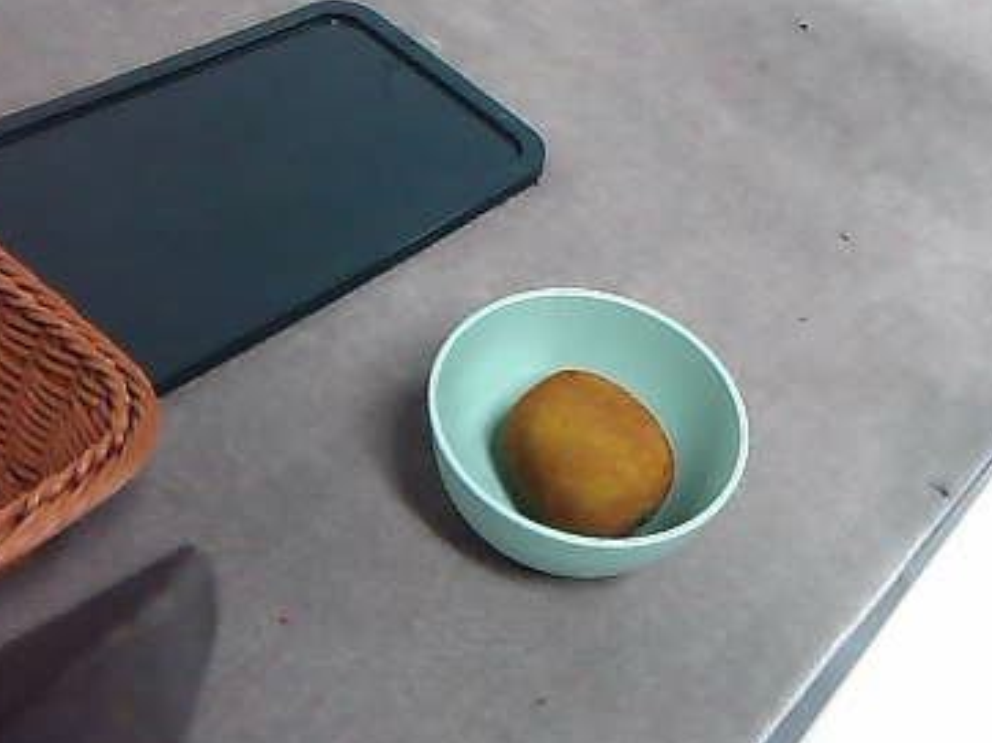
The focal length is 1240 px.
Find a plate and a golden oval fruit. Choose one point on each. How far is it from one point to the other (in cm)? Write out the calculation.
Plate: at (234, 182), depth ≈ 56.6 cm
Golden oval fruit: at (585, 451), depth ≈ 45.9 cm
Gap across the image ≈ 19.9 cm
Depth gap = 56.6 − 45.9 = 10.7 cm
Distance = √(gap across the image² + depth gap²) = √(19.9² + 10.7²) = 22.6 cm
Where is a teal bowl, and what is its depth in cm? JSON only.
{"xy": [475, 440], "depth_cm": 48.7}
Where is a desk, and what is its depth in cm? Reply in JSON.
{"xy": [878, 113], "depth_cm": 75.2}
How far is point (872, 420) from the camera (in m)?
0.571
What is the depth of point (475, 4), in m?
0.722
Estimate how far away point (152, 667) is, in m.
0.109
